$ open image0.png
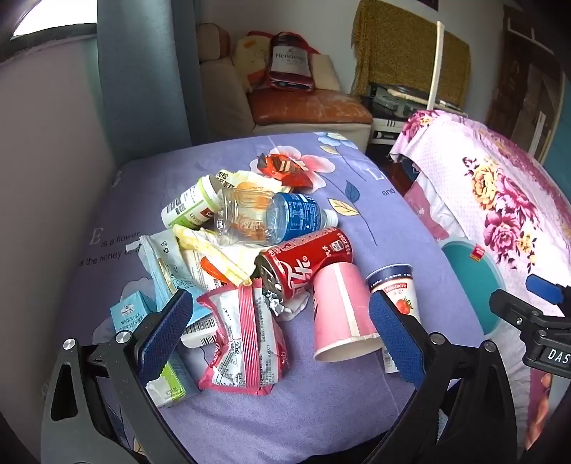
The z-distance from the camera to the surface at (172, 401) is 14 centimetres.
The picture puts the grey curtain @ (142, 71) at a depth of 35 centimetres.
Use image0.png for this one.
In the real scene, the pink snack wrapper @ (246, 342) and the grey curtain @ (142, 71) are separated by 61 centimetres, point to point.
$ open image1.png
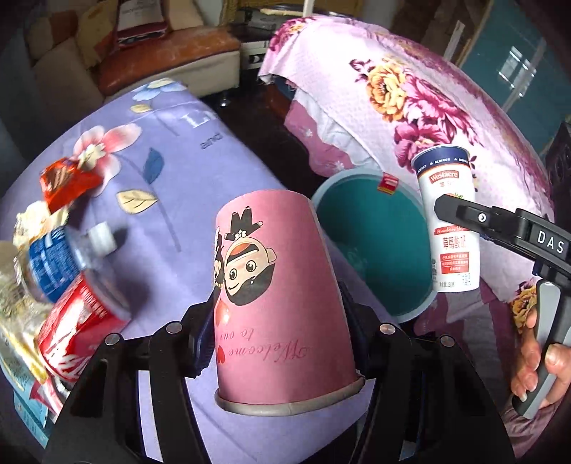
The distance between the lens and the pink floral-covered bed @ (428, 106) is 29 centimetres.
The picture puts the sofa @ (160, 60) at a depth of 56 centimetres.
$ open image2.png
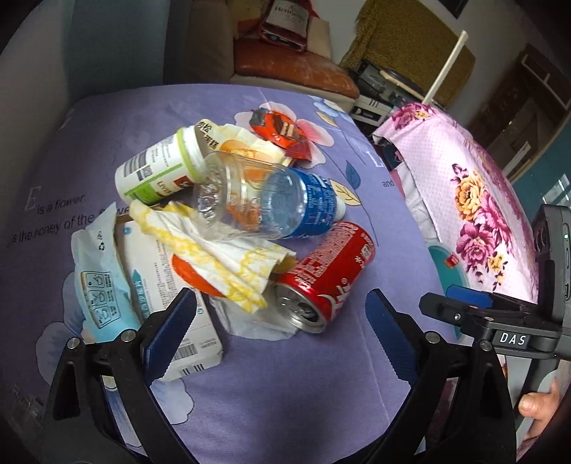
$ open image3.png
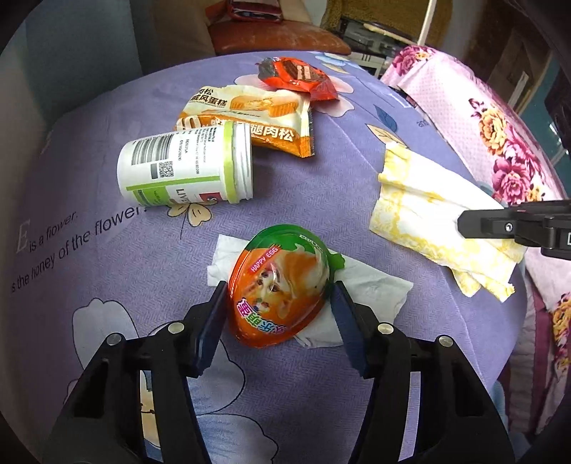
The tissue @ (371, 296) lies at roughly 12 centimetres from the camera.
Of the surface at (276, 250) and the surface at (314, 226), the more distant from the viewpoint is the surface at (314, 226).
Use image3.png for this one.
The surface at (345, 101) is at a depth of 24 centimetres.
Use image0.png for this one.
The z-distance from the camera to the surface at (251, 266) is 21 centimetres.
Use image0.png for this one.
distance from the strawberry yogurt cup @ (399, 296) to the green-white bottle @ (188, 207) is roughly 26 centimetres
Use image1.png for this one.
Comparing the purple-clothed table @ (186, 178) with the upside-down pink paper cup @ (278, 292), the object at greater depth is the purple-clothed table.
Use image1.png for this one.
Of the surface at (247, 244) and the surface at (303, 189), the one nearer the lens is the surface at (247, 244).
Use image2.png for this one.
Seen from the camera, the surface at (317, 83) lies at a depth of 82 centimetres.
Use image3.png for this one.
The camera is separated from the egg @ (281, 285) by 9 centimetres.
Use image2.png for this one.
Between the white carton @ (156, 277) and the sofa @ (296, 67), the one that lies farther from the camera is the sofa.
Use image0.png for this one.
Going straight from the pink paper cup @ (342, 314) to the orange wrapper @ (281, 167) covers 25 centimetres.
